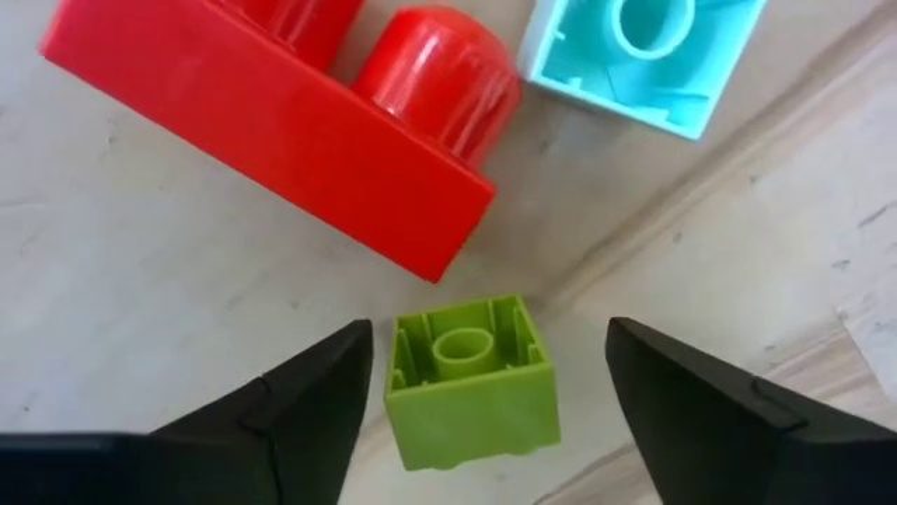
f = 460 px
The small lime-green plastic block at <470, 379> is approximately 33 mm in width.
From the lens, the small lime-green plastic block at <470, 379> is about 87 mm away.
